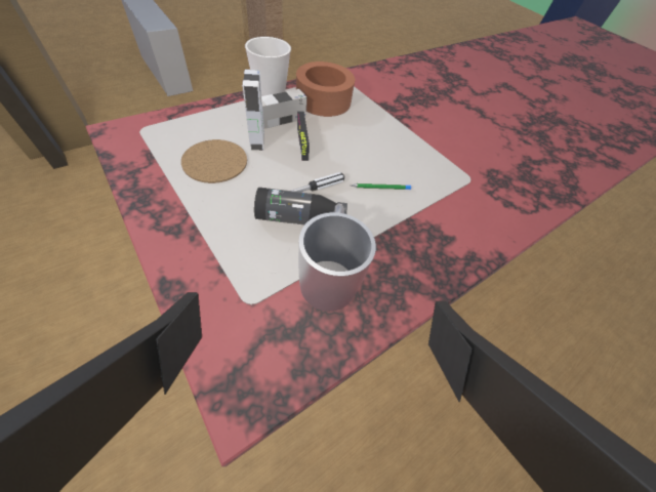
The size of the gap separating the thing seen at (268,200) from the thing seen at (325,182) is 15 mm.
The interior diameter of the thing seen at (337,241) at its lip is 67 mm.
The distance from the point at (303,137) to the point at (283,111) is 86 mm.
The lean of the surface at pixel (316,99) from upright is 0°.
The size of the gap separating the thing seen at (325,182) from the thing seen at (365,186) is 11 mm.
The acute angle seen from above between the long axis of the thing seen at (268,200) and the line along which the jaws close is 3°.
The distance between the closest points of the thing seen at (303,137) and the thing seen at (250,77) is 58 mm.
